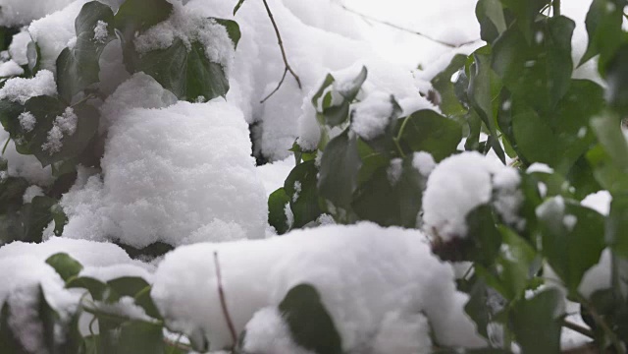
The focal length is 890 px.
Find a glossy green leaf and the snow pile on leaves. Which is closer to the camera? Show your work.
Glossy green leaf: pixel (536, 62), depth ≈ 53.0 cm
Snow pile on leaves: pixel (172, 179), depth ≈ 70.8 cm
Depths: 53.0 < 70.8
Closer to the camera: glossy green leaf
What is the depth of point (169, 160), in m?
0.712
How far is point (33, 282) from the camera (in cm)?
50.7
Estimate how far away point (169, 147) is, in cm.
71.8
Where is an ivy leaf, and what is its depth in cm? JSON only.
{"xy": [485, 93], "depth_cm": 55.7}
